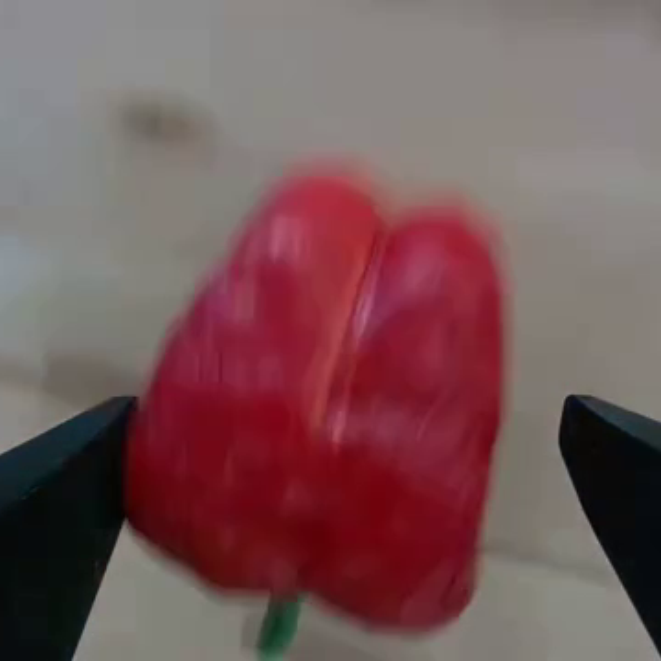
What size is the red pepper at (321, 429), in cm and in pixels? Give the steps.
Actual size ≈ 6.8 cm
Edge pixels: (281, 598), (376, 207)
Apparent size = √((376 - 281)² + (598 - 207)²) = 402 px
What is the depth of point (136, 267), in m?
0.157
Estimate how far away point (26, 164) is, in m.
0.158
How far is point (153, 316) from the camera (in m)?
0.158
